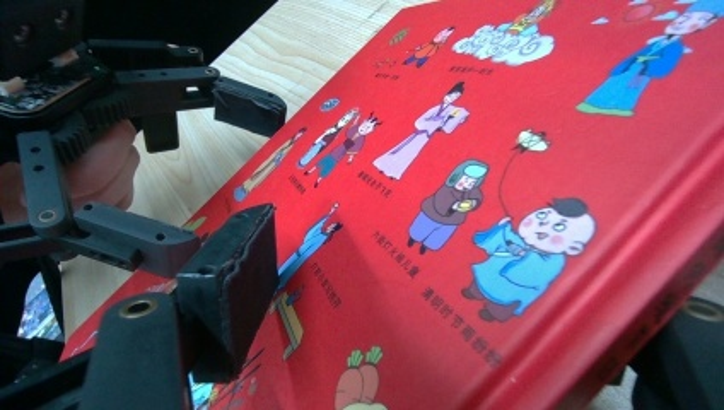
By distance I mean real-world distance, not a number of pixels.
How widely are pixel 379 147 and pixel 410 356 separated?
0.06 meters

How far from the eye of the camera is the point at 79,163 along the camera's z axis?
0.561ft

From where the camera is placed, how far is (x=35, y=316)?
4.587 feet

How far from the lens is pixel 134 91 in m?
0.18

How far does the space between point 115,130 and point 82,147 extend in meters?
0.03

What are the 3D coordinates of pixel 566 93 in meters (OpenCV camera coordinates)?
(0.043, -0.023, 0.076)

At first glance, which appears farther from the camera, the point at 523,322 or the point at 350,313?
the point at 350,313

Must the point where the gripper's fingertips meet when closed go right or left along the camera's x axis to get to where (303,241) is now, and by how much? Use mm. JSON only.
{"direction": "left", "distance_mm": 24}

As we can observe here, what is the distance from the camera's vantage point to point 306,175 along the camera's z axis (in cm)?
13.4

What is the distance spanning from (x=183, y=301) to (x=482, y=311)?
1.99 inches

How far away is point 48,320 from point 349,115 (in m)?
1.71

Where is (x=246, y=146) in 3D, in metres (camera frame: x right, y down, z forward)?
(-0.081, -0.042, 0.265)

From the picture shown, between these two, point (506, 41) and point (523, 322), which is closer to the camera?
point (523, 322)

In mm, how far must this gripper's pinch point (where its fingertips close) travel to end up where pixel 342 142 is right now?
39

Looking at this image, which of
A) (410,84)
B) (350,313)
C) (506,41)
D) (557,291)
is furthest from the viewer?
(410,84)

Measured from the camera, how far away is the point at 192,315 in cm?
6.5

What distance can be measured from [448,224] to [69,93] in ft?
0.56

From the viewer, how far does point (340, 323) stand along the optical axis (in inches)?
2.96

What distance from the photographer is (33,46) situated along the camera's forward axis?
145mm

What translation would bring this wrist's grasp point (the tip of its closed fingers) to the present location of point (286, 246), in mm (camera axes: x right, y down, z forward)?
(-30, 5, -8)

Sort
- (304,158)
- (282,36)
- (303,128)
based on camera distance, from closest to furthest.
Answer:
(304,158), (303,128), (282,36)

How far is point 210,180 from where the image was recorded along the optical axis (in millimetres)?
265

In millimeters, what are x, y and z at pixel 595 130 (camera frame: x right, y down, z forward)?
(42, -13, 66)

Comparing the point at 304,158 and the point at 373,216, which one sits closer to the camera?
the point at 373,216

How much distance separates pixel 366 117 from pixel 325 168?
0.03m

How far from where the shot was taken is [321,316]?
7.9 cm

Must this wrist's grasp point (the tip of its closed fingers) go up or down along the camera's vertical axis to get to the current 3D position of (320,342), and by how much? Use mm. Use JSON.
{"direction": "down", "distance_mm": 21}
